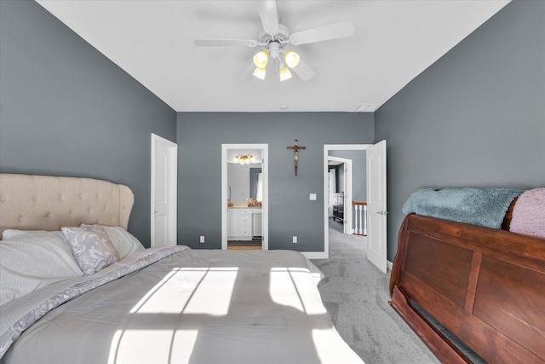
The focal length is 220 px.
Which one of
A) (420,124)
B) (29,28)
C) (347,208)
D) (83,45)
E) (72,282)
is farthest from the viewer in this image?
(347,208)

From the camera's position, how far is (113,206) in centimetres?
223

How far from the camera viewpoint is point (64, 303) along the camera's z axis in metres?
1.18

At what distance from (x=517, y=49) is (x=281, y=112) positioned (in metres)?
2.90

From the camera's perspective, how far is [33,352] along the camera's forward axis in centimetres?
96

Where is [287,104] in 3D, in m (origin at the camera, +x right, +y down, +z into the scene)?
(0.24, -1.27, 3.60)

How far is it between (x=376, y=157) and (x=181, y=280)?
10.4ft

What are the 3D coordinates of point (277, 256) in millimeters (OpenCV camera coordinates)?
(43, 680, 2016)

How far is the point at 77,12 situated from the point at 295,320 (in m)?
2.66

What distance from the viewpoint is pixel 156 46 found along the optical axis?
6.86ft

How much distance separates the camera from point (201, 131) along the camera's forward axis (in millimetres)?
3967

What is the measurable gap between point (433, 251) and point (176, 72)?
3.25 metres

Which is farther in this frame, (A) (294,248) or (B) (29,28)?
(A) (294,248)

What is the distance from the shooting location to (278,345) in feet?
3.15

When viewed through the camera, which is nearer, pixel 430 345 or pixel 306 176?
pixel 430 345

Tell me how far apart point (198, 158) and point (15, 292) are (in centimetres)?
302

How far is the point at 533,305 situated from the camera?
118 cm

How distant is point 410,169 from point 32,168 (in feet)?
12.5

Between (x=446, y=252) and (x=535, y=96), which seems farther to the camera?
(x=446, y=252)

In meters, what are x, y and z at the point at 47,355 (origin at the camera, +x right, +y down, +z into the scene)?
(-0.98, 0.76, 0.96)

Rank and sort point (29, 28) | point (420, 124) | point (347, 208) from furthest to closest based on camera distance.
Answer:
point (347, 208) > point (420, 124) > point (29, 28)

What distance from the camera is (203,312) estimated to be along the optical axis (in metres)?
1.13

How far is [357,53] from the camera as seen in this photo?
2.21 m
